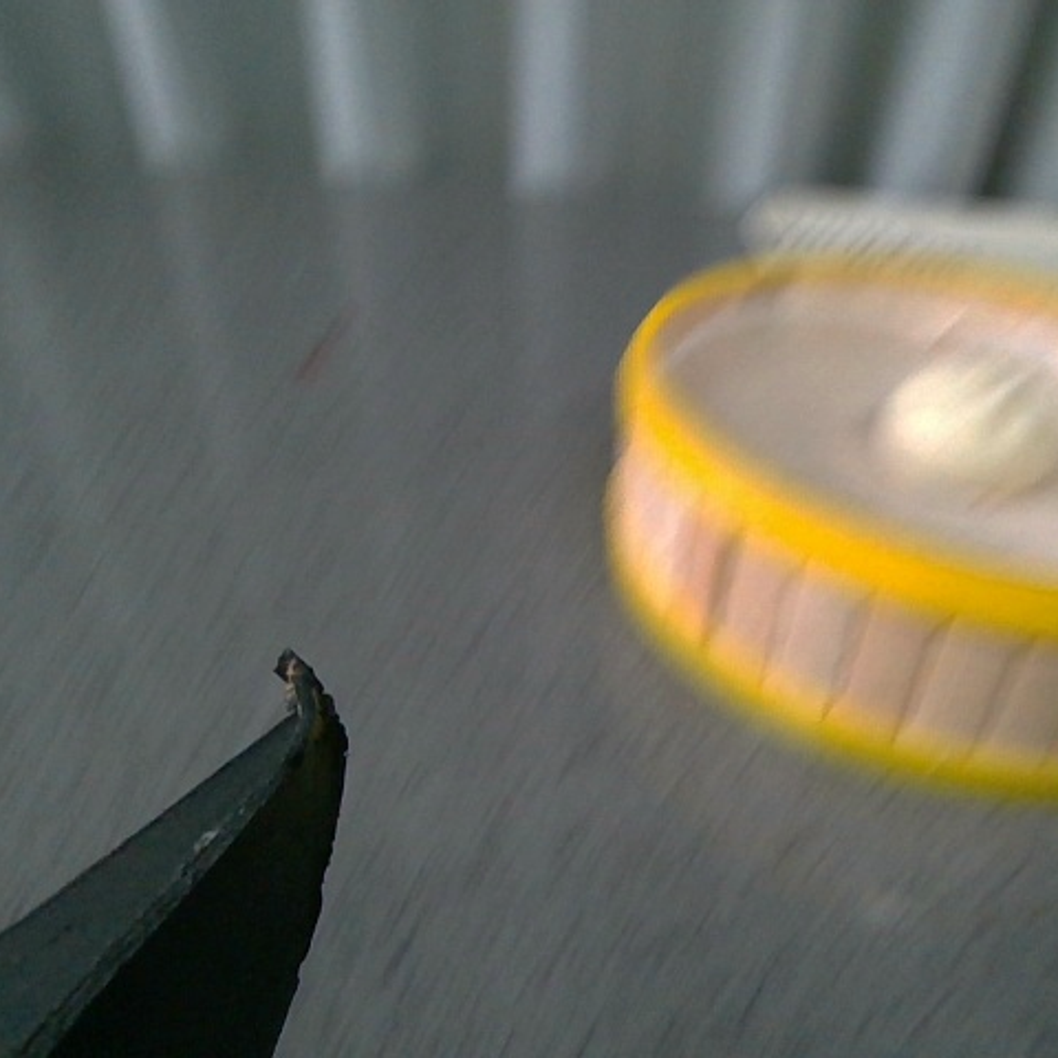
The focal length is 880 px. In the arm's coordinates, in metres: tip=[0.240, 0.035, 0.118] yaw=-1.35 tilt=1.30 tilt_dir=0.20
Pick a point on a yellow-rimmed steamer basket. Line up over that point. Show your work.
Yellow-rimmed steamer basket: at (922, 627)
Where the gripper would land: (610, 1016)
Gap right in the picture ≈ 0.064 m
Gap up in the picture ≈ 0.068 m
Picture right, in the arm's axes = (cos(yaw), sin(yaw)) = (cos(-1.35), sin(-1.35)) = (0.219, -0.976)
Picture up, in the arm's axes = (-sin(yaw), cos(yaw)) = (0.976, 0.219)
Move = gap right × picture right + gap up × picture up = 0.064 × (0.219, -0.976) + 0.068 × (0.976, 0.219) = (0.080, -0.048) m
Target = tip + move = (0.240, 0.035) + (0.080, -0.048) = (0.320, -0.013) m
Length of the move = √(0.080² + (-0.048)²) = 0.093 m
Lined up before moving (within 0.02 m)? 0.093 ≥ 0.02, so no
